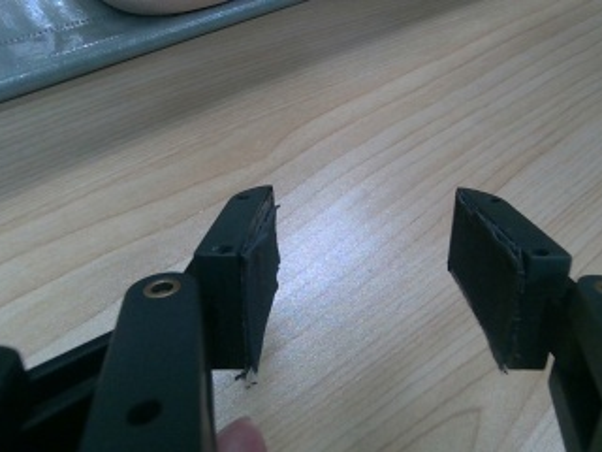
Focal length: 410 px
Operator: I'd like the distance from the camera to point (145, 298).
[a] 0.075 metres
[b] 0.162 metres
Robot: [a] 0.075 metres
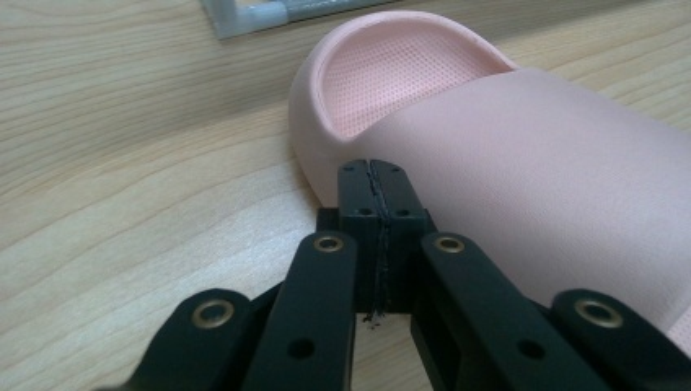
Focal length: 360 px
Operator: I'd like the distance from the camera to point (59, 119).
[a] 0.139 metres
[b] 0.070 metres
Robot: [a] 0.139 metres
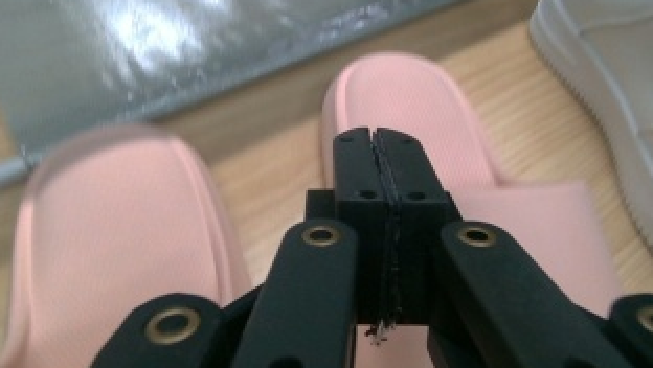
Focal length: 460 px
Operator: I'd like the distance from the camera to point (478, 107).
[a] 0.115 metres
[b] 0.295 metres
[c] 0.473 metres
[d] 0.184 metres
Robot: [b] 0.295 metres
